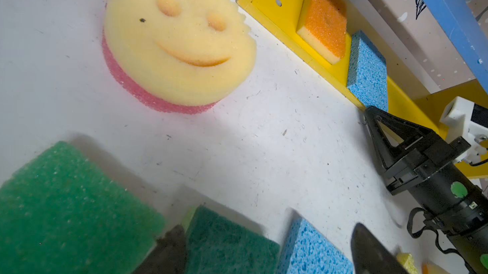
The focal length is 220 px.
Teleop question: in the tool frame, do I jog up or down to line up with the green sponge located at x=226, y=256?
It's down.
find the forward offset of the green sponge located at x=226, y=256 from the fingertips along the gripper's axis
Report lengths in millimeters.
That'd be 25 millimeters.
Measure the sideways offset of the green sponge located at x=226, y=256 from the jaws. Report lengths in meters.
0.025 meters left, more or less.
